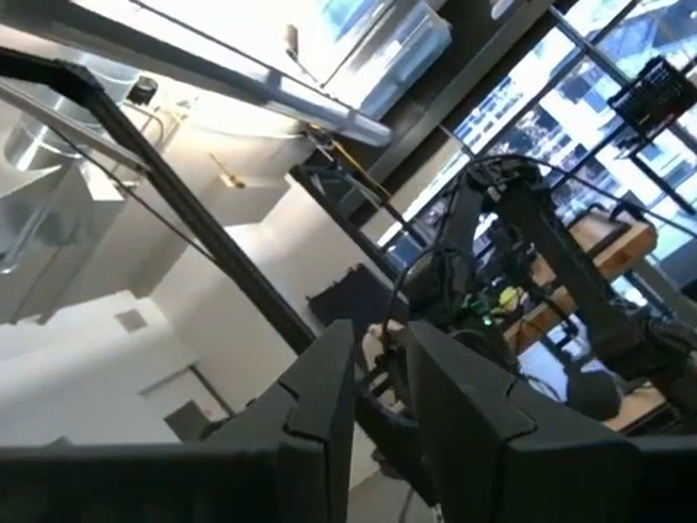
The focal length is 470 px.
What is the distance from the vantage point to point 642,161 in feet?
12.72

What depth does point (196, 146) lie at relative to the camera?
11.462 ft

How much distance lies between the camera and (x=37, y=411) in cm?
356.1

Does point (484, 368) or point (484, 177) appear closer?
point (484, 368)

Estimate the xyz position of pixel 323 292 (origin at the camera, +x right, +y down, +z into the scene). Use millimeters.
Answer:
(-265, 325, 4933)

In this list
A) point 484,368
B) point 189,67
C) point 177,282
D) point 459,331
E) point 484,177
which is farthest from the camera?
point 177,282

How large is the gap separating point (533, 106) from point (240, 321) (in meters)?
3.46

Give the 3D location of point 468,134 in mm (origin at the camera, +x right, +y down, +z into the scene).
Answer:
(1201, -1273, 4716)

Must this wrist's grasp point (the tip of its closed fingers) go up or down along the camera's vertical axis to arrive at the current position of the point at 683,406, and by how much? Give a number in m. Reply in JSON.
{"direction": "down", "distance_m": 0.161}

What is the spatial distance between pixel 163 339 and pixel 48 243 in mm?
2309

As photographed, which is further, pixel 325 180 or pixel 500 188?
pixel 325 180

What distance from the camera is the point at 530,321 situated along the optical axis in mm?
1615

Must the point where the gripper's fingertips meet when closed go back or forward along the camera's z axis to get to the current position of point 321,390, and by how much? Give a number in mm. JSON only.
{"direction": "back", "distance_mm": 39}

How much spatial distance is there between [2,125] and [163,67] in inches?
47.52

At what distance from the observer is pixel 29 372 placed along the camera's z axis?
368.6 cm

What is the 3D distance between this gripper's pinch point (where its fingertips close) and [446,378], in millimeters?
29

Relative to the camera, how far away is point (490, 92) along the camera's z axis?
4.58 metres

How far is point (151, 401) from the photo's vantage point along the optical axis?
4.27m

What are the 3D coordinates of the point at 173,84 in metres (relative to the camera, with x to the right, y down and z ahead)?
(-1.082, -1.092, 2.890)

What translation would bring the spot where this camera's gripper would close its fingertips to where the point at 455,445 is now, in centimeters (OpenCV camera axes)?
(0.8, 1.3, -3.0)

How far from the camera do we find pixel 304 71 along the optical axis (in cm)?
341.6

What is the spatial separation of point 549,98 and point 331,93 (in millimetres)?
2073

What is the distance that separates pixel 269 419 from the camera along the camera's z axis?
62mm

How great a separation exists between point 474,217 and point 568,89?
438.6cm

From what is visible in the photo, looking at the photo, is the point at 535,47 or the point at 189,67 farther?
the point at 535,47

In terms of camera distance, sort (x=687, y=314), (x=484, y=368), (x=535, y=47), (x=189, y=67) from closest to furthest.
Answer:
(x=484, y=368) < (x=687, y=314) < (x=189, y=67) < (x=535, y=47)

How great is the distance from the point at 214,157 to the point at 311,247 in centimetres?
154.2
